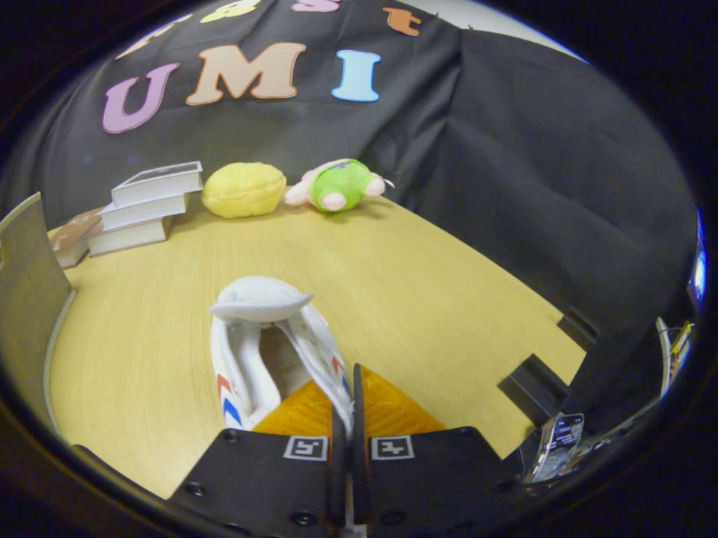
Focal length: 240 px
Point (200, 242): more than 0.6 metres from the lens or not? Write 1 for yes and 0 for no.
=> 0
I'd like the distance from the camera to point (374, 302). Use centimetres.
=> I'd say 25.8 centimetres.
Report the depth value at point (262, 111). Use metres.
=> The depth is 0.606 metres.
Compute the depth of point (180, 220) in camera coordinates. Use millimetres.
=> 395 millimetres from the camera.
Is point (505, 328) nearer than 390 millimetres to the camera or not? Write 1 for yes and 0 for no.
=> 1
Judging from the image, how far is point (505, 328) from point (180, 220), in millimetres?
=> Close to 585 millimetres.
